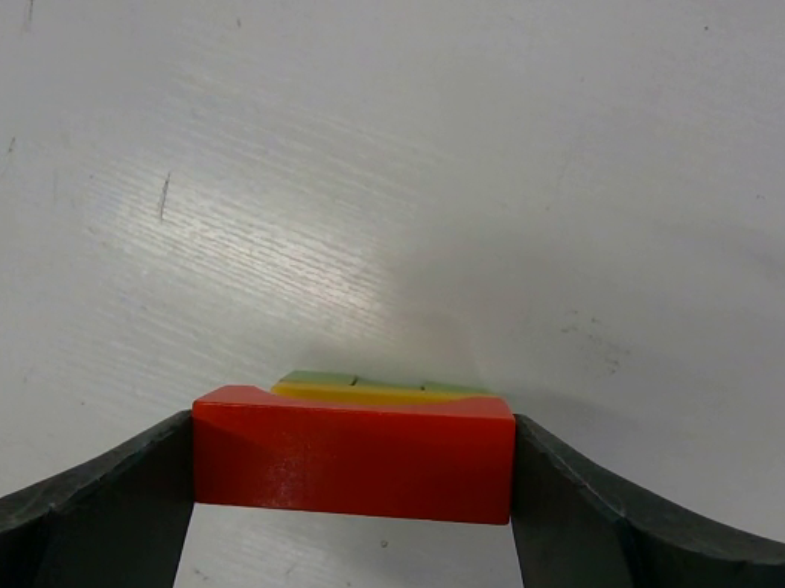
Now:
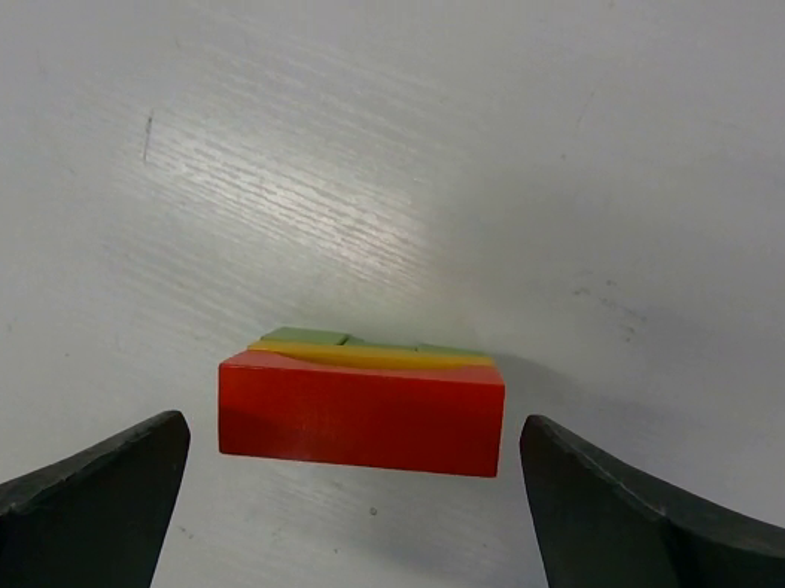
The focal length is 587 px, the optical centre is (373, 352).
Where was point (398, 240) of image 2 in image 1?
[401, 287]
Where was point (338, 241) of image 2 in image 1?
[346, 289]
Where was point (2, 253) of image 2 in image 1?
[19, 308]
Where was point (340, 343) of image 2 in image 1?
[350, 384]
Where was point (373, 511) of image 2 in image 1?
[384, 543]
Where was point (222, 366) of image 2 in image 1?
moved
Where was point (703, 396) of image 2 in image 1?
[684, 421]
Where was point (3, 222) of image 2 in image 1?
[21, 278]
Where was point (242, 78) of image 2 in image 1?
[254, 143]
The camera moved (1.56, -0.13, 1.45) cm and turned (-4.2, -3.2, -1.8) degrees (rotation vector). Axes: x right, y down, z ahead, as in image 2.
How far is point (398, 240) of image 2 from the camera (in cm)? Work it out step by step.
Same point in image 1: (401, 287)
Lens distortion: small
With the camera's turn undone = (401, 287) rotated by (4.2, 3.2, 1.8) degrees = (437, 244)
Disparity in x = 437 - 398 = 39 px
Pixels from centre = 437 - 373 = 64 px
Depth = (focal length * move right - pixels from centre * move ahead) / disparity = (587 * 1.56 - 64 * 1.45) / 39 = (915.72 - 92.8) / 39 = 822.92 / 39 = 21.1 cm
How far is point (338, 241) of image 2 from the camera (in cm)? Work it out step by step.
Same point in image 1: (346, 289)
Lens distortion: small
With the camera's turn undone = (346, 289) rotated by (4.2, 3.2, 1.8) degrees = (381, 245)
Disparity in x = 381 - 338 = 43 px
Pixels from centre = 381 - 373 = 8 px
Depth = (focal length * move right - pixels from centre * move ahead) / disparity = (587 * 1.56 - 8 * 1.45) / 43 = (915.72 - 11.6) / 43 = 904.12 / 43 = 21.0 cm
